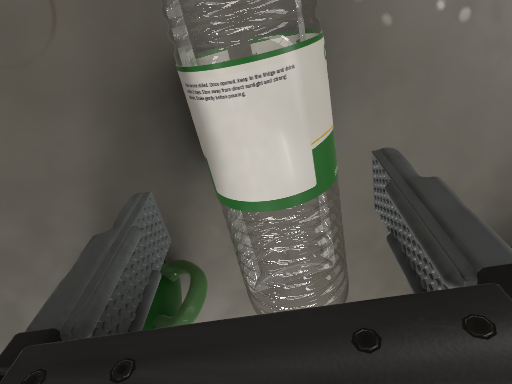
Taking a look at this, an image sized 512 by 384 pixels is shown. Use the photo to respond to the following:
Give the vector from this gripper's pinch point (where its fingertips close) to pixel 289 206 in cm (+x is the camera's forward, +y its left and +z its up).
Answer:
(4.9, -1.6, -0.6)

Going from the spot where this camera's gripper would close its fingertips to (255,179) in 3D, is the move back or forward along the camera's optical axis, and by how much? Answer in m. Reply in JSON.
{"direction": "forward", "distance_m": 0.041}

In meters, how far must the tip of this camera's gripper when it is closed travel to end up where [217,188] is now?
0.072

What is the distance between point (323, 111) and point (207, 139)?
68 mm

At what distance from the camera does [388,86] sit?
0.901ft

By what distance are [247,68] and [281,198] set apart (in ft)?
0.244

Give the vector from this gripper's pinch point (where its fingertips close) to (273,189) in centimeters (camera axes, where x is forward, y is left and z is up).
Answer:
(4.3, -0.7, 0.4)

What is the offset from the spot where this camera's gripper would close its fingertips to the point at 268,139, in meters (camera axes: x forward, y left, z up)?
(0.029, -0.003, 0.031)

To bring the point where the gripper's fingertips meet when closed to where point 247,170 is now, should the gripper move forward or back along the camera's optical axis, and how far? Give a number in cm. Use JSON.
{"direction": "forward", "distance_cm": 4.0}

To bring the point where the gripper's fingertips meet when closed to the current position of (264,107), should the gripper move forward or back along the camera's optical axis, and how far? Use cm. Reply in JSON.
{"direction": "forward", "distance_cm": 2.0}

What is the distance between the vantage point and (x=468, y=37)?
0.271 m

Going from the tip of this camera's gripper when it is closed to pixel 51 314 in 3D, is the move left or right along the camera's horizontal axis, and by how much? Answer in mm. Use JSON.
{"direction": "left", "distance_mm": 59}

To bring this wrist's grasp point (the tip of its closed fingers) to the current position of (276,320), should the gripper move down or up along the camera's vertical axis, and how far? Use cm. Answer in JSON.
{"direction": "down", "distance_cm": 2.1}

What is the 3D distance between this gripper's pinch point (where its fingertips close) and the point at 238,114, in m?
0.050

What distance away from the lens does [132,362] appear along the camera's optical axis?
63 millimetres

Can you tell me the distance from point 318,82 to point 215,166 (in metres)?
0.075

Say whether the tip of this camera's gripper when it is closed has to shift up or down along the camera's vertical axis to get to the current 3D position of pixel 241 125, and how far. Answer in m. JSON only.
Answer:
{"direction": "up", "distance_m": 0.038}

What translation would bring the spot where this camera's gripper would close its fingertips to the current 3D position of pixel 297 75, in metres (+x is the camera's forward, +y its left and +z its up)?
(0.019, -0.017, 0.061)

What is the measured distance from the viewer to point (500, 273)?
2.88 inches

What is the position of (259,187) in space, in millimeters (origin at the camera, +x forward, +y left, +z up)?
(197, -2, 3)
